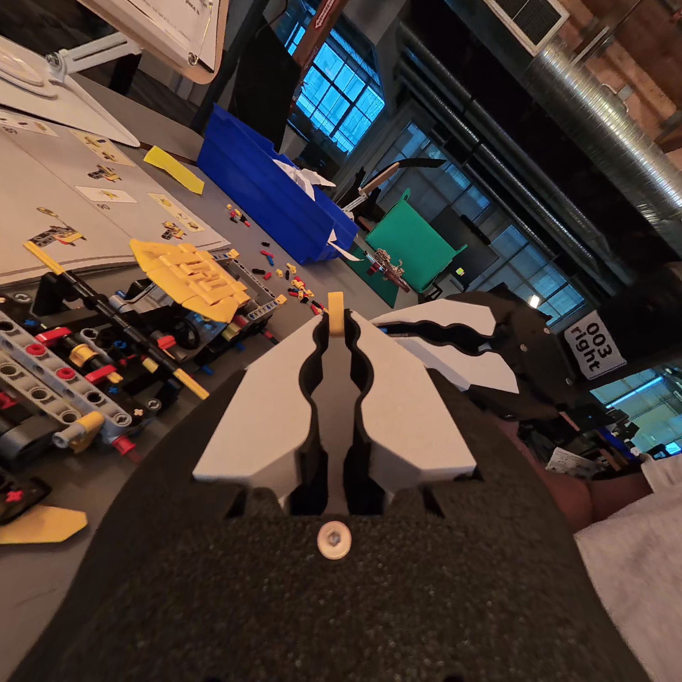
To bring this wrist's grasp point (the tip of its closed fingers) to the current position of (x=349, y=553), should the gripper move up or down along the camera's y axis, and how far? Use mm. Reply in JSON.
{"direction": "down", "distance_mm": 51}

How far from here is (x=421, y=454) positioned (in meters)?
0.068

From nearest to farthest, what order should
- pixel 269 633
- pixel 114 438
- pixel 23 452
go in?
1. pixel 269 633
2. pixel 23 452
3. pixel 114 438

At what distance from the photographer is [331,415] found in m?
0.287

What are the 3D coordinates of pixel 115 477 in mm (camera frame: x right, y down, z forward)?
(-110, 67, 140)

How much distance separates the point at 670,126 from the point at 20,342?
4973 mm

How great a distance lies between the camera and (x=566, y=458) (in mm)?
2351

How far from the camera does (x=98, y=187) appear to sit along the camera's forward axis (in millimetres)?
278

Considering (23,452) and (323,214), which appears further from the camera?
(323,214)

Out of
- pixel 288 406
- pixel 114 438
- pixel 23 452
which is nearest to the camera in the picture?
pixel 288 406

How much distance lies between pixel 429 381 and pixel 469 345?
0.122 metres

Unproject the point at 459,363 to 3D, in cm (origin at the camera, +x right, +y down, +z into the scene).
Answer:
(6.8, 1.3, 16.4)

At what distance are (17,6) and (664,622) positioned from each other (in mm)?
4129

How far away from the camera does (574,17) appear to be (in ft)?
9.271

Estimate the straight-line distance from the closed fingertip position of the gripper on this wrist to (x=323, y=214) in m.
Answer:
0.383

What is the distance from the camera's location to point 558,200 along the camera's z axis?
4.684 meters

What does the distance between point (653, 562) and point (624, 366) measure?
170 millimetres

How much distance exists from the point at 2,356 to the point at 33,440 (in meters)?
0.048

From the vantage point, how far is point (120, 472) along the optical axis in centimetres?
14.2

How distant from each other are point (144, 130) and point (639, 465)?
3838 mm

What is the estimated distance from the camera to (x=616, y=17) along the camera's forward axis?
2309 millimetres

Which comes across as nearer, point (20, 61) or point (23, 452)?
point (23, 452)

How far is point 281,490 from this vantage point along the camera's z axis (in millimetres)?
69

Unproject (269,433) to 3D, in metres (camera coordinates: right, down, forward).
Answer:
(-0.018, 0.024, 0.073)

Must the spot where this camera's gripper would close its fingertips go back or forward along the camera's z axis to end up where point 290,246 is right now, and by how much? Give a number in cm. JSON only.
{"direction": "forward", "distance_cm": 37.1}

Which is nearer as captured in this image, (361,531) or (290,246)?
(361,531)

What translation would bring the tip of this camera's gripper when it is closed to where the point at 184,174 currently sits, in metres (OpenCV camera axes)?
(-0.245, -0.246, 0.295)
